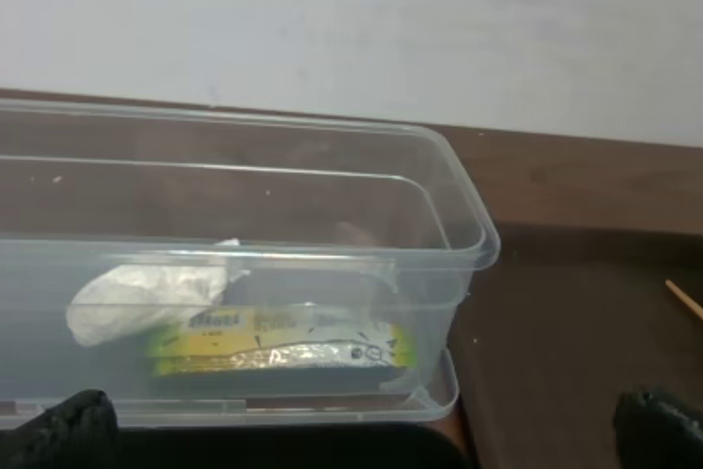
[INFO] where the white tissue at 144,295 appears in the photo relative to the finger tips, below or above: Above
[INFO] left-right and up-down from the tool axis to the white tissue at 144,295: Left by 3.7 inches / down by 2.6 inches
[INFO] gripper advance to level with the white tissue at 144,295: 5.3 inches
